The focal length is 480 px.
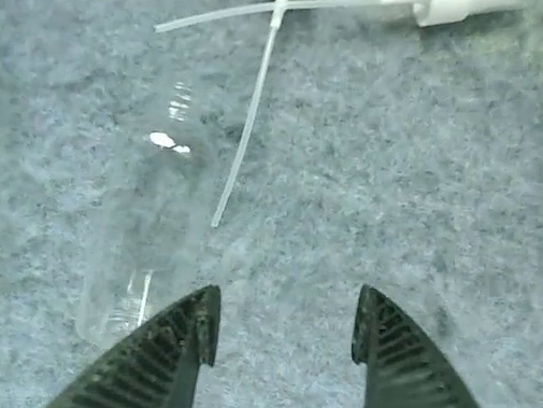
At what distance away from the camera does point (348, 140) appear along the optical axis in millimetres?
214

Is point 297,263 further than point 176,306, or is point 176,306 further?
point 297,263

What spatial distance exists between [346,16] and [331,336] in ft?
0.462

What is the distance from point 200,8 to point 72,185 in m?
0.101

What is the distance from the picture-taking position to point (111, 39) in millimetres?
224

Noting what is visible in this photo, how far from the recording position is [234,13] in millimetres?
220

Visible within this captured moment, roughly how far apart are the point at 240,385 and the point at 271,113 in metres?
0.123

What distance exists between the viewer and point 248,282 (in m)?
0.216

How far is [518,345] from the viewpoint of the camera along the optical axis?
207mm

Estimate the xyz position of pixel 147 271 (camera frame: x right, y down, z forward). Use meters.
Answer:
(-0.057, 0.031, 0.221)

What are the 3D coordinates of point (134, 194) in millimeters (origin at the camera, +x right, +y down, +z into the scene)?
(-63, -4, 222)

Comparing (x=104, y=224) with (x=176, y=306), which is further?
(x=104, y=224)

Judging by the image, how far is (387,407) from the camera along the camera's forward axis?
8.7 centimetres

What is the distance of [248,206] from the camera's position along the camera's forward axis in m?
0.217

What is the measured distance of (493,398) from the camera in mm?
208

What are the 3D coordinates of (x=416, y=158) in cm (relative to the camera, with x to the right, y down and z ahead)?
(6.3, -1.9, 21.1)

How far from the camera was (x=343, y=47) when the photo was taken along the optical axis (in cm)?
21.5

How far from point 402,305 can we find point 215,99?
0.404 feet

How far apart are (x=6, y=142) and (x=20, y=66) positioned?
37mm

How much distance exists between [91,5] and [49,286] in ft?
0.433
